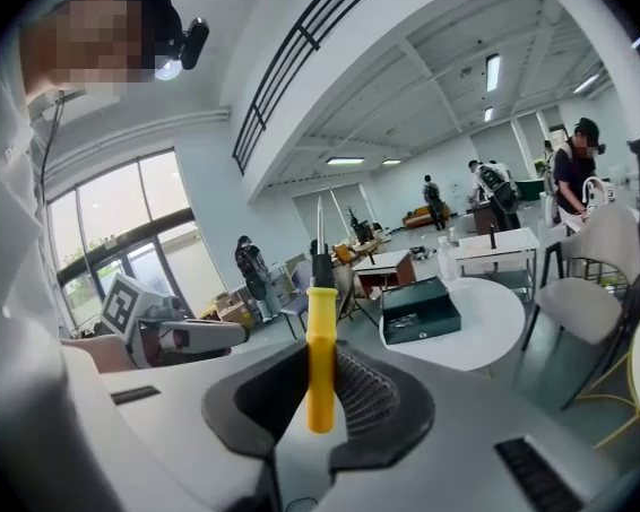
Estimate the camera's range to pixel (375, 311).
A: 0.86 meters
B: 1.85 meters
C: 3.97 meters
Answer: B
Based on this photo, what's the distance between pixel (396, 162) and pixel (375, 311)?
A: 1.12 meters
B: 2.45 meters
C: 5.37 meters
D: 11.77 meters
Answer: C
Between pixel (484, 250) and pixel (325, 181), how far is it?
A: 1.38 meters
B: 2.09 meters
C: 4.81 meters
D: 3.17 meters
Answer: C
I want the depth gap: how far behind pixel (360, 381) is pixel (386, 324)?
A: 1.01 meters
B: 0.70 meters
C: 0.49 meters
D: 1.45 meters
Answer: C
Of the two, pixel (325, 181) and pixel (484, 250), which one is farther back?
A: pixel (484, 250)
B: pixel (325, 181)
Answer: B
